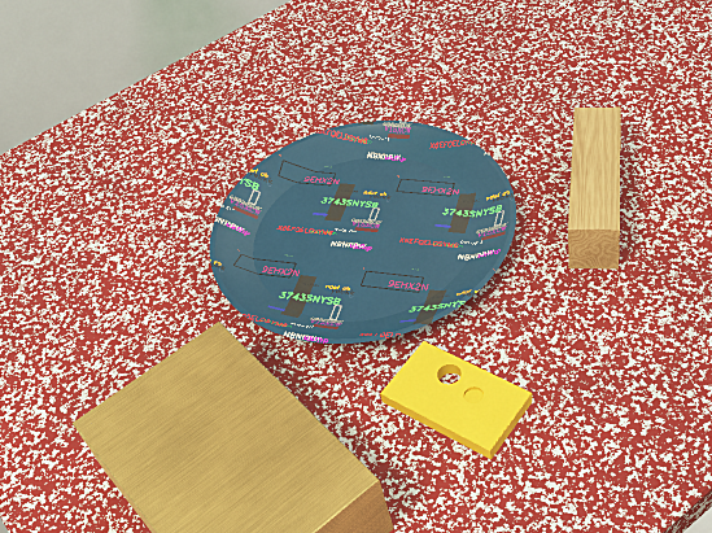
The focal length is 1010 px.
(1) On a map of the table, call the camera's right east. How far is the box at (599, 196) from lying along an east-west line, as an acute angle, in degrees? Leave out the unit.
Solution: 80
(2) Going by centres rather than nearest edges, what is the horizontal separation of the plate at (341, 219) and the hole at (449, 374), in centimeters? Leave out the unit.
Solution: 16
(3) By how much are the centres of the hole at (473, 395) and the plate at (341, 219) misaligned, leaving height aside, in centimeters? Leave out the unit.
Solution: 19
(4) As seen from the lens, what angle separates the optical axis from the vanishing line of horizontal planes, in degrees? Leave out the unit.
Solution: 46
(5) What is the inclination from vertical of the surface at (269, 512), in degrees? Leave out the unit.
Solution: 90
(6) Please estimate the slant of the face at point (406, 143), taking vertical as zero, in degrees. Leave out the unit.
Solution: 64
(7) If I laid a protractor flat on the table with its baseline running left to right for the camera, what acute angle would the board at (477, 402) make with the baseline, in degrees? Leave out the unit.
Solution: 38
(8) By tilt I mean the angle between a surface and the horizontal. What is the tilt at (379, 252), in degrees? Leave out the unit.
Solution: 0
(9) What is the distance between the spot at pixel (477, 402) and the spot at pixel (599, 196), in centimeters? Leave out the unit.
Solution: 19
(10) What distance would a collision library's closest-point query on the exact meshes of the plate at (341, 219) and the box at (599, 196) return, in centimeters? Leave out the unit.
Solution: 4
